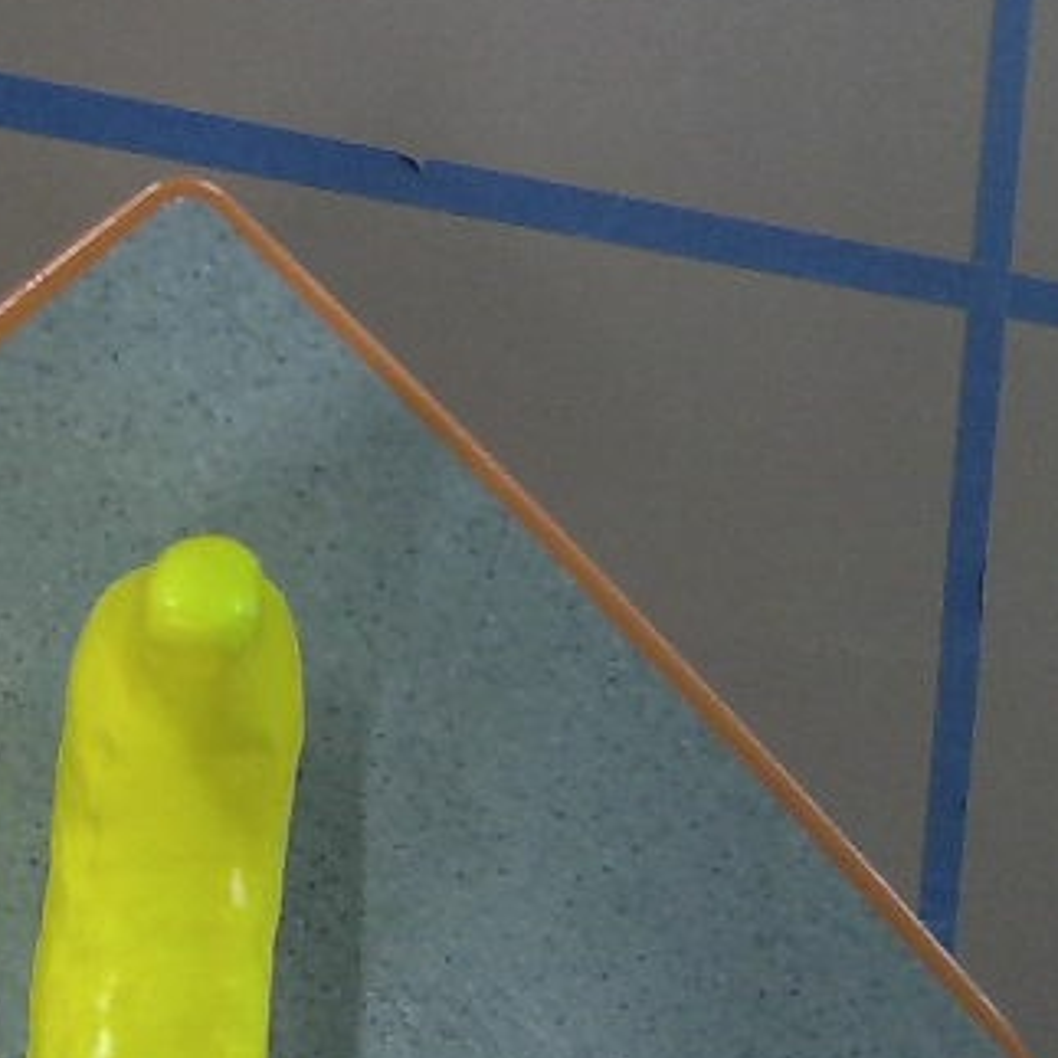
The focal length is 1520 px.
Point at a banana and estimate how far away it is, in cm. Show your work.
Position in the image: (178, 748)
Opposite edges: (43, 904), (271, 927)
Apparent size = √((271 − 43)² + (927 − 904)²) = 229 px
True size ≈ 3.3 cm
Distance from the camera = focal length × true size ÷ apparent size = 1520 × 3.3 ÷ 229 = 21.9 cm
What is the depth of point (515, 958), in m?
0.25
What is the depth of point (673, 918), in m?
0.25
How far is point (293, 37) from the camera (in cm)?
29.2
